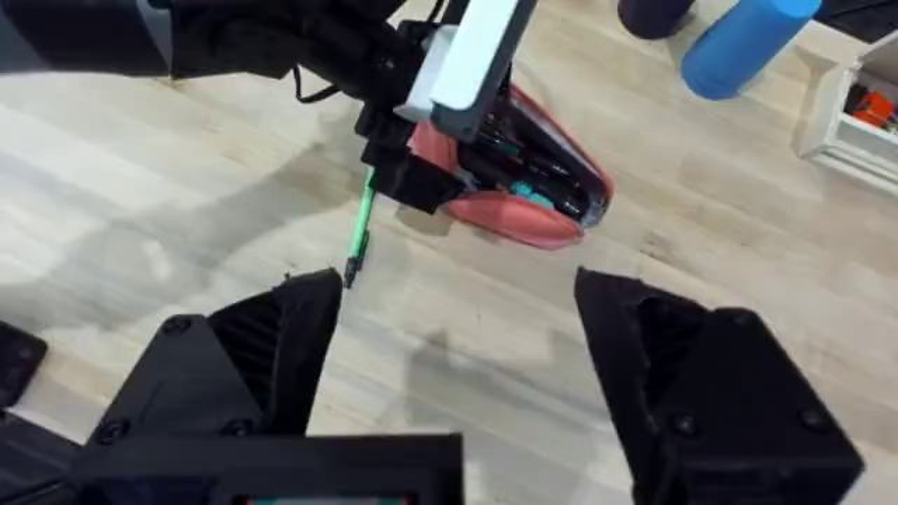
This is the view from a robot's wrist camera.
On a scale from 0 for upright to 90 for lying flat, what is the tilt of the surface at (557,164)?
16 degrees
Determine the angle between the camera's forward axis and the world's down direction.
10 degrees
